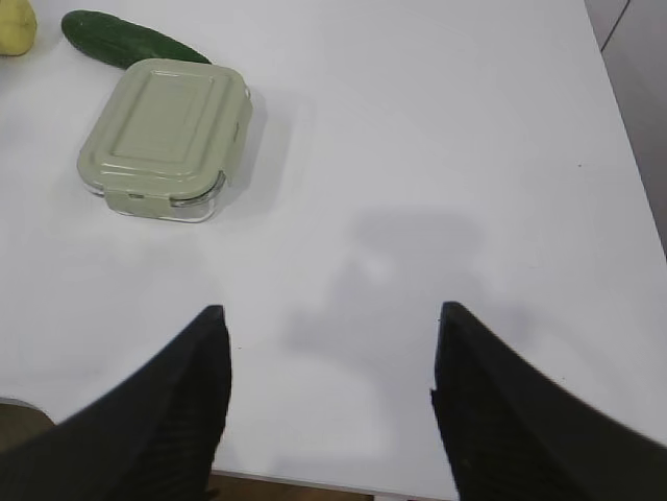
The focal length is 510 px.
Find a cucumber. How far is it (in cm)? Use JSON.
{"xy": [112, 41], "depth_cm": 48.1}
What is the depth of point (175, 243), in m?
0.395
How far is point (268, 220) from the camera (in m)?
0.411
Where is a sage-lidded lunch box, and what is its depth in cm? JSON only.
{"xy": [163, 148], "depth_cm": 37.1}
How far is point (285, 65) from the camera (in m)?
0.523
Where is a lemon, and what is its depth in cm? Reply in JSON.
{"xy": [17, 15], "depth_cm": 49.0}
